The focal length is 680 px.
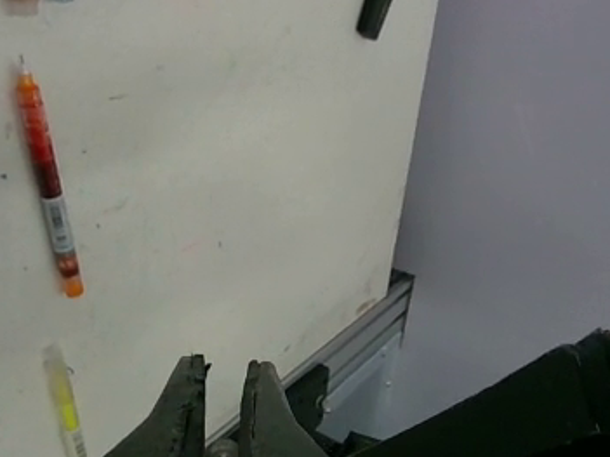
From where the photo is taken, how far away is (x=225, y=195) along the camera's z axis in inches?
17.25

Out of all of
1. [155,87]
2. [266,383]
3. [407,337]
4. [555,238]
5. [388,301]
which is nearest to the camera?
[266,383]

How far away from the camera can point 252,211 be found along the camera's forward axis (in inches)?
18.62

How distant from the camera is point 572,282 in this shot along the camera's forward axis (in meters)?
0.70

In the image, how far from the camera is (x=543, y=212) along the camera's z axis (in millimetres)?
696

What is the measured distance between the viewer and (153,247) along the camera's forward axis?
15.48 inches

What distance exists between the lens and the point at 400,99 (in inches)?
24.97

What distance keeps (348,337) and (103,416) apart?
0.34m

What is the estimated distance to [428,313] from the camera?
31.60 inches

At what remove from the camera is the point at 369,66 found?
0.56 metres

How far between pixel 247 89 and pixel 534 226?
0.40 meters

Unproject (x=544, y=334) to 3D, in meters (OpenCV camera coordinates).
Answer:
(0.257, 0.114, 0.734)

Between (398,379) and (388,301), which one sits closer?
(388,301)

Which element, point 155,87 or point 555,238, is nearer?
point 155,87

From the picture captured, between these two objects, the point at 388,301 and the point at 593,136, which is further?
the point at 388,301

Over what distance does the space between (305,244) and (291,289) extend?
39mm

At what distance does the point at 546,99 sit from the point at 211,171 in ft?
1.27

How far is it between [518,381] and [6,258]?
23.9 centimetres

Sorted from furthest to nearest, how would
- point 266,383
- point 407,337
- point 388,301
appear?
point 407,337 → point 388,301 → point 266,383

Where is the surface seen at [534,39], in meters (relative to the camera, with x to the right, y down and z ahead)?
(0.216, -0.178, 0.650)

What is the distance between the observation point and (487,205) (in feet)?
2.38

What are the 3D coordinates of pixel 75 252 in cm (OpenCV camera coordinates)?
(-11.3, 1.2, 32.9)

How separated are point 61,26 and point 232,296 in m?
0.24
